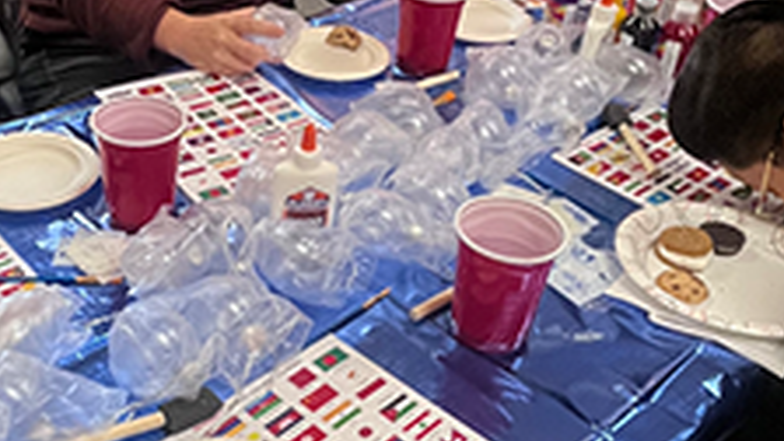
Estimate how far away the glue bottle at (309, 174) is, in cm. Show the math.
Edges: (311, 123), (298, 223)
Physical size ≈ 11.5 cm
Apparent size = √((311 − 298)² + (223 − 123)²) = 101 px
Focal length ≈ 1010 px
Distance = focal length × physical size ÷ apparent size = 1010 × 11.5 ÷ 101 = 115.0 cm
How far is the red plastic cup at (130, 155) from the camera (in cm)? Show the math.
Edges: (114, 96), (140, 229)
Physical size ≈ 15.6 cm
Apparent size = √((140 − 114)² + (229 − 96)²) = 136 px
Distance = focal length × physical size ÷ apparent size = 1010 × 15.6 ÷ 136 = 115.9 cm
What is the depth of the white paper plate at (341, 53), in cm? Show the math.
Edges: (282, 59), (390, 64)
Physical size ≈ 16.8 cm
Apparent size = √((390 − 282)² + (64 − 59)²) = 108 px
Distance = focal length × physical size ÷ apparent size = 1010 × 16.8 ÷ 108 = 157.1 cm
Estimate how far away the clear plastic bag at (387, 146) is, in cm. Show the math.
Edges: (341, 191), (426, 105)
Physical size ≈ 15.8 cm
Apparent size = √((426 − 341)² + (191 − 105)²) = 121 px
Distance = focal length × physical size ÷ apparent size = 1010 × 15.8 ÷ 121 = 131.9 cm
